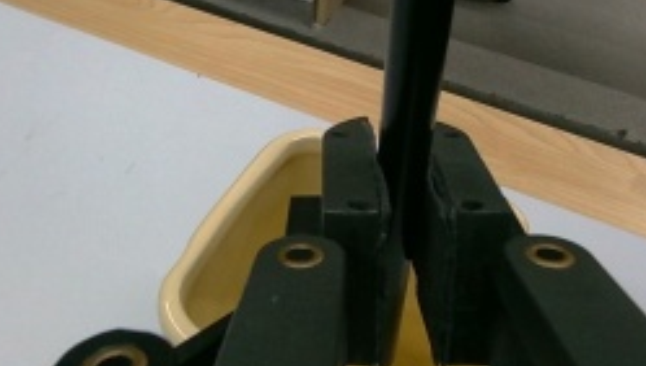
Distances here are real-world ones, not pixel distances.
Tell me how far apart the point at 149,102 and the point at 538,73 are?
4.453 feet

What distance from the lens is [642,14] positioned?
175.8 centimetres

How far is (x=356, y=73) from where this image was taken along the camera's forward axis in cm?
41.2

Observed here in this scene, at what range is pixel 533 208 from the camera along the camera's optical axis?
308mm

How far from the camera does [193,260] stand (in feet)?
0.460

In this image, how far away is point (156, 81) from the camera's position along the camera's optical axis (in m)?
0.359

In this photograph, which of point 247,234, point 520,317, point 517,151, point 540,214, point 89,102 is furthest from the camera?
point 517,151

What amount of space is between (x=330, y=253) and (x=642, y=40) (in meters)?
1.902

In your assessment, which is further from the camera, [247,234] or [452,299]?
[247,234]

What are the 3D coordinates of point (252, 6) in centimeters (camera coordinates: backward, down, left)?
(-160.0, -51.1, 20.2)

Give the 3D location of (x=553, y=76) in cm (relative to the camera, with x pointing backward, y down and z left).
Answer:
(-148.0, -28.7, -62.3)

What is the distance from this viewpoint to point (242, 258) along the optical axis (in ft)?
0.543

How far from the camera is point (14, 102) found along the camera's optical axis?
1.101 ft

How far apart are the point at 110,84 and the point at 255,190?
234 millimetres

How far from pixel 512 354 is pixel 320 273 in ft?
0.086

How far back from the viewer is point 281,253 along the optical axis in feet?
0.240

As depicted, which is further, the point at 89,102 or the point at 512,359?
the point at 89,102

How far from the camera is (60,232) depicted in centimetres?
27.5

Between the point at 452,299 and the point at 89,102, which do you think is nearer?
the point at 452,299

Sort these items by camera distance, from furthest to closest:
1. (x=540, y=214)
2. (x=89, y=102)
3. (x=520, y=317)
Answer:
(x=89, y=102) → (x=540, y=214) → (x=520, y=317)

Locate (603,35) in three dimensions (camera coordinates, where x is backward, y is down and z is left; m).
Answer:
(-1.655, -0.450, -0.855)

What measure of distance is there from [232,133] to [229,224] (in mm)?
186

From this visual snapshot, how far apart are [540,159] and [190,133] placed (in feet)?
0.724
